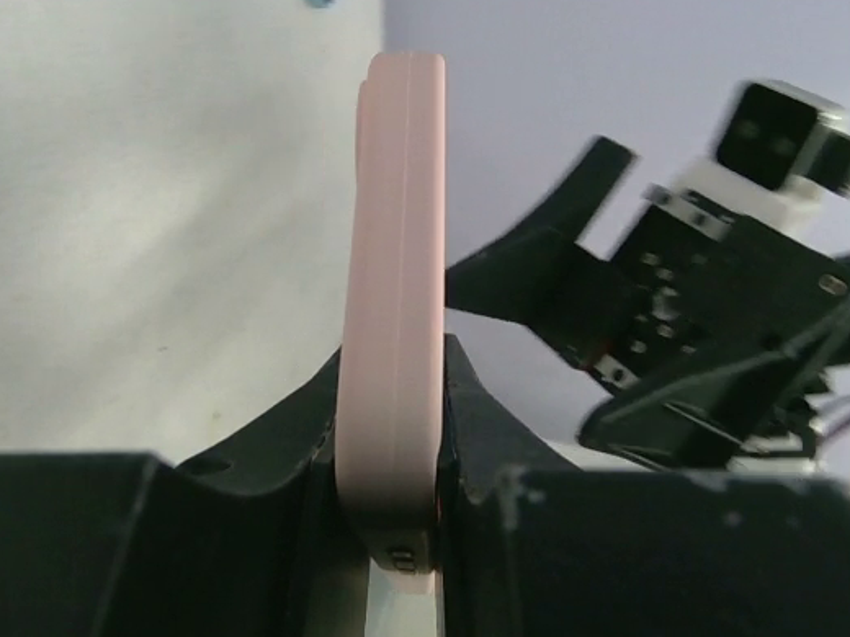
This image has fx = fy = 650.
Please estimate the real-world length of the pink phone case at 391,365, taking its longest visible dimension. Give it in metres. 0.085 m
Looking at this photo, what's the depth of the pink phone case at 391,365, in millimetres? 84 mm
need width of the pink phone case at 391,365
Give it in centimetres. 1.3 cm
